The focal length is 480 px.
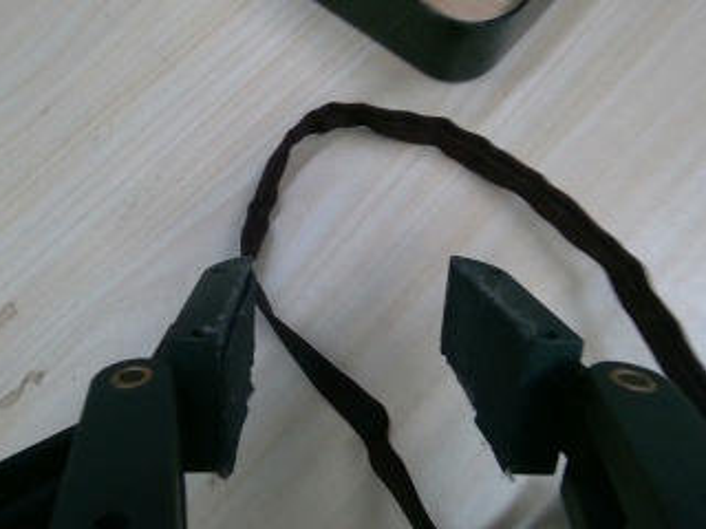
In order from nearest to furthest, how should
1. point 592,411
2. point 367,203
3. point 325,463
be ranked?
point 592,411, point 325,463, point 367,203

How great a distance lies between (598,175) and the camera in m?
0.172

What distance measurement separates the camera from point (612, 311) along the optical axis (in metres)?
0.160

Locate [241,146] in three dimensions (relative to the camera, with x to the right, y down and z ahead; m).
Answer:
(-0.041, -0.043, 0.173)

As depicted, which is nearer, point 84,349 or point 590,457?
point 590,457

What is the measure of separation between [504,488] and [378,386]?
47 mm

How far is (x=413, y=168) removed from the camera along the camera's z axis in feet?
0.562

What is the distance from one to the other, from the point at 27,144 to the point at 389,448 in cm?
17.3

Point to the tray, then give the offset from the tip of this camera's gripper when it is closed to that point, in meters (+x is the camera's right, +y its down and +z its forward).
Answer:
(437, 38), offset (0.029, -0.083, 0.049)

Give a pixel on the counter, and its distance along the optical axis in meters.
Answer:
(7, 166), 0.171 meters

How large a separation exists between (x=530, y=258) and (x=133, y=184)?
142 mm

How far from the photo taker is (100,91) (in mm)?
179

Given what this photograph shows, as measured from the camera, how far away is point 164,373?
0.068m

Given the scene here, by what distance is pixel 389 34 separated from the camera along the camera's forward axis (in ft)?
0.579

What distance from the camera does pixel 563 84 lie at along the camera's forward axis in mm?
181

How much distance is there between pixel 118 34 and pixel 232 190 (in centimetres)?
8.7

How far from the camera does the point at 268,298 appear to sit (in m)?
0.159

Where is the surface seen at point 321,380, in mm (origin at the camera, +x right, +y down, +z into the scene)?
(-10, 37, 151)

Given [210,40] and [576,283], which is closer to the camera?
[576,283]
